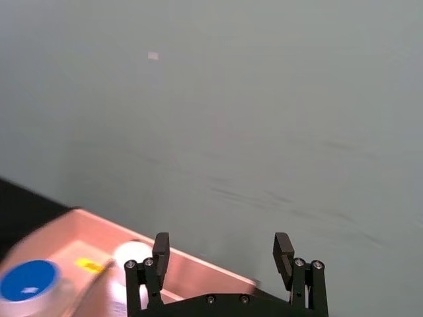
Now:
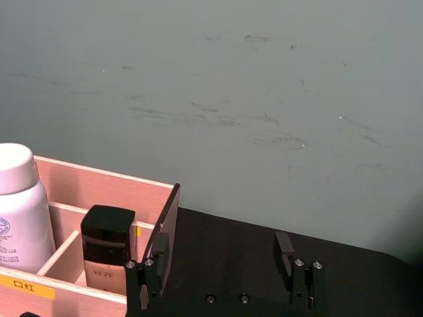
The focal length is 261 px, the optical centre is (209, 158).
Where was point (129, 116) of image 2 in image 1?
[209, 194]
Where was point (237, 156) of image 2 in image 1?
[304, 242]
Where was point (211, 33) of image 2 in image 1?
[290, 138]
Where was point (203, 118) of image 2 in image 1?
[275, 205]
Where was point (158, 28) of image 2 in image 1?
[244, 130]
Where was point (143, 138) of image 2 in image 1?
[218, 214]
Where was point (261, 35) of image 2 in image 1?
[336, 144]
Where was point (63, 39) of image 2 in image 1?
[165, 129]
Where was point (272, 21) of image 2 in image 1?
[348, 134]
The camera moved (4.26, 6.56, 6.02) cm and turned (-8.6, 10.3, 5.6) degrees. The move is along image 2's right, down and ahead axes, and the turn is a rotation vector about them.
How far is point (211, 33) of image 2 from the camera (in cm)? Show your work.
In image 1: (290, 138)
Lens distortion: small
Without the rotation = (290, 138) rotated by (8.6, -10.3, -5.6) degrees = (238, 94)
Shift in y = 94 - 33 = 61 px
Pixels from centre = 94 - 158 = -64 px
Depth = (focal length · move down - pixels from centre · move ahead) / shift = (261 · 6.56 - (-64) · 6.02) / 61 = (1712.16 - (-385.28)) / 61 = 2097.44 / 61 = 34.4 cm
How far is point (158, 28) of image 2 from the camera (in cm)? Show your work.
In image 1: (244, 130)
Lens distortion: small
Without the rotation = (244, 130) rotated by (8.6, -10.3, -5.6) degrees = (192, 89)
Shift in y = 89 - 28 = 61 px
Pixels from centre = 89 - 158 = -69 px
Depth = (focal length · move down - pixels from centre · move ahead) / shift = (261 · 6.56 - (-69) · 6.02) / 61 = (1712.16 - (-415.38)) / 61 = 2127.54 / 61 = 34.9 cm
